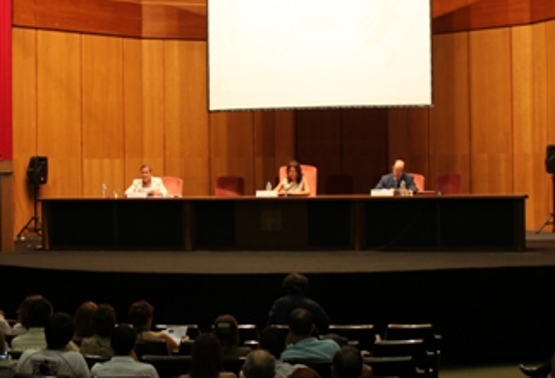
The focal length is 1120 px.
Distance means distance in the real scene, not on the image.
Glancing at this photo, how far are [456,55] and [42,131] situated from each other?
548cm

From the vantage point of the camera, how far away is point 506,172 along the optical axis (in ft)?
47.3

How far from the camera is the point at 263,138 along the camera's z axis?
15335 mm

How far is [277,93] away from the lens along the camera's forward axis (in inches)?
546

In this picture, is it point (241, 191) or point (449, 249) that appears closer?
point (449, 249)

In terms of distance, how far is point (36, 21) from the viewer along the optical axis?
561 inches

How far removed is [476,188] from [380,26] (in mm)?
2581

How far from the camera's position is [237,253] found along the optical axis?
1146 centimetres

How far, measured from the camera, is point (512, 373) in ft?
28.9

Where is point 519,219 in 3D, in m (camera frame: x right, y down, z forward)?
(2.38, 0.30, 10.99)

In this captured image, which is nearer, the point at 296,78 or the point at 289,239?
the point at 289,239

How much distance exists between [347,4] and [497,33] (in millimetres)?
2163

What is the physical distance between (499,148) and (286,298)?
7.59 m

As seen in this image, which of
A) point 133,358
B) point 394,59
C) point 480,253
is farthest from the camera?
point 394,59

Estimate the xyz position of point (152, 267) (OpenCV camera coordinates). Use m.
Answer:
(-1.07, 0.67, 9.53)

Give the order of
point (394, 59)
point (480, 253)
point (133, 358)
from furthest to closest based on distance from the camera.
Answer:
point (394, 59) → point (480, 253) → point (133, 358)

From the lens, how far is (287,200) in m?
11.6

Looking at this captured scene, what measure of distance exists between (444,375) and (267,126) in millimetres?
7132

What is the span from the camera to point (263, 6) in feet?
45.7

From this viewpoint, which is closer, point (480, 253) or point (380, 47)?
point (480, 253)

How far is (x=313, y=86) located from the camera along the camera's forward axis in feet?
45.2

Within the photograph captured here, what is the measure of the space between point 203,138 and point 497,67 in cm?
401

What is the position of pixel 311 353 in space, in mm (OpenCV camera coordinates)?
(180, 858, 5836)
